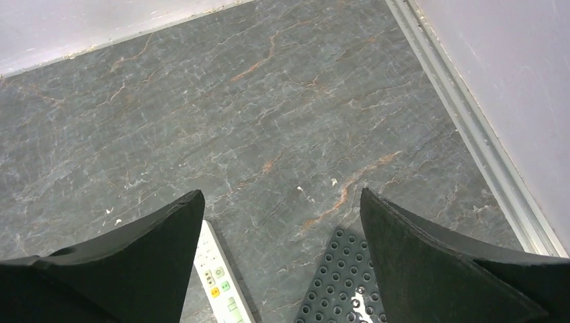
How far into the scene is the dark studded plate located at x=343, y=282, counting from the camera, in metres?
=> 0.342 metres
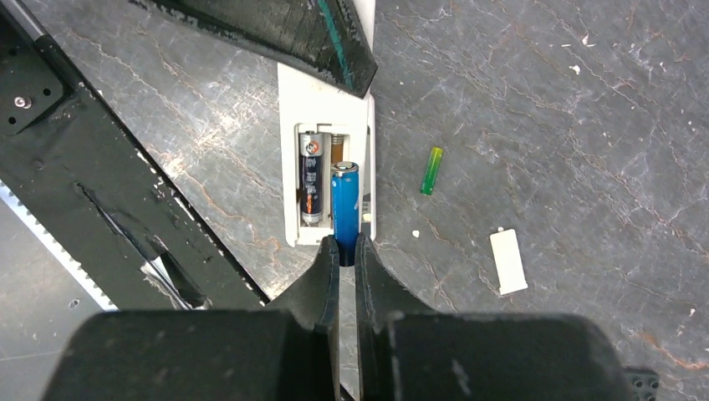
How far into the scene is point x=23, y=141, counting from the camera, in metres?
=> 0.315 metres
